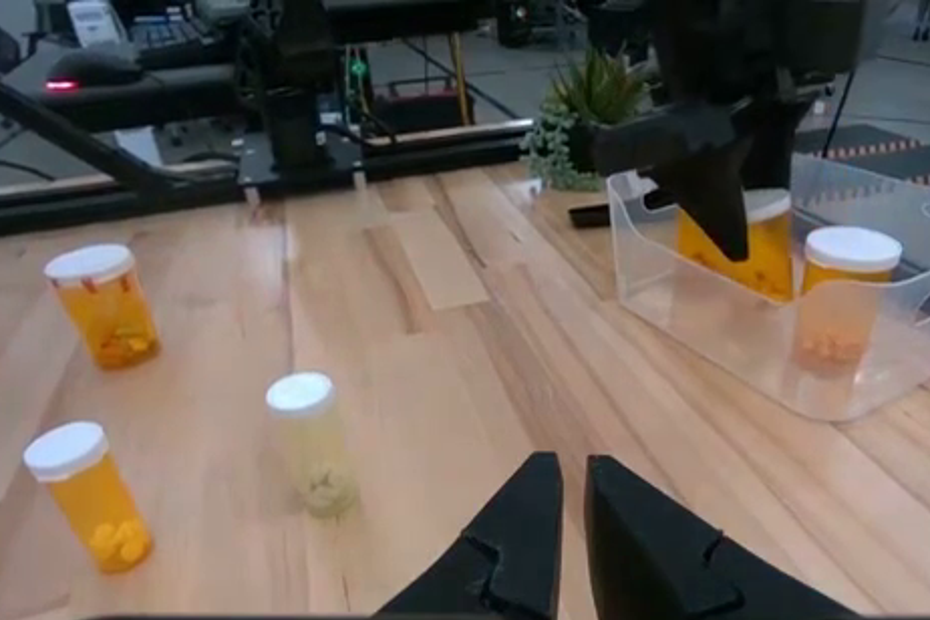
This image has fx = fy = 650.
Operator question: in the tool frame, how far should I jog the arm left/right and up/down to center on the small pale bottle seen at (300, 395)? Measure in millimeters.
left: 101 mm, down: 51 mm
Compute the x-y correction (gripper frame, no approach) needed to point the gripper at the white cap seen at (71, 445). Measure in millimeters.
left: 182 mm, down: 60 mm
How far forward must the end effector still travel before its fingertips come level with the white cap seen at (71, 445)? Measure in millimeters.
125 mm
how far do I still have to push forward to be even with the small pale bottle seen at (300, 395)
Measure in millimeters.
153 mm
